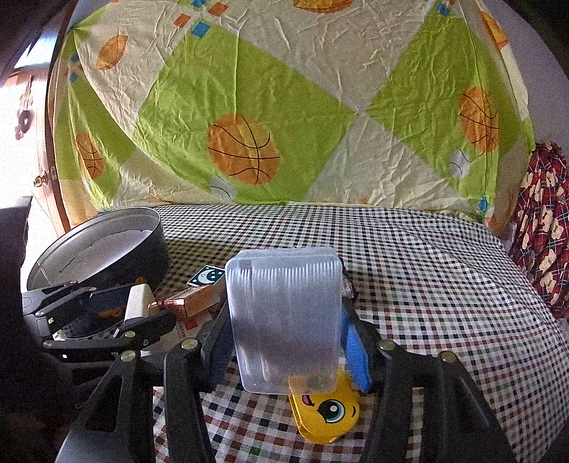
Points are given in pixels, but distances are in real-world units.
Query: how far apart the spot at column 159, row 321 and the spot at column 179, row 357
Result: 8.8 cm
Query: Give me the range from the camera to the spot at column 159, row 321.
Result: 13.1 cm
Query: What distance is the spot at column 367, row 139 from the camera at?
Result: 37.6 cm
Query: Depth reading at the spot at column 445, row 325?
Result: 18.0 cm
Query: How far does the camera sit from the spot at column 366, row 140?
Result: 37.8 cm
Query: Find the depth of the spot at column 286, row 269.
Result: 9.4 cm
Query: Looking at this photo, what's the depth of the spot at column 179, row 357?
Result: 6.3 cm
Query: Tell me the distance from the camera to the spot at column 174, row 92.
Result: 34.1 cm
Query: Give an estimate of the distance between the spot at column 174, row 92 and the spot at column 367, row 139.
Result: 42.2 cm
